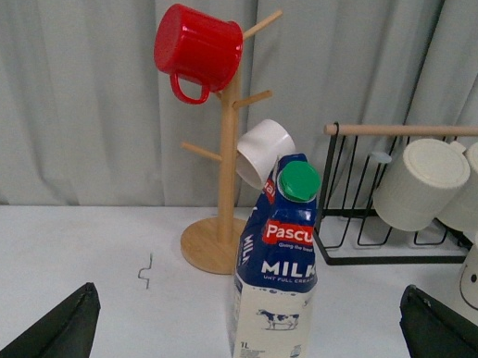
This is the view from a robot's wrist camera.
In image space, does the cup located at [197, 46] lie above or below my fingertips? above
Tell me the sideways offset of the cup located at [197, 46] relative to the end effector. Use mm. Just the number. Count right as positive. -19
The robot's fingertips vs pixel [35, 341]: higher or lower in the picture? higher
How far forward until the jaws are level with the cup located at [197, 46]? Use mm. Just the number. 306
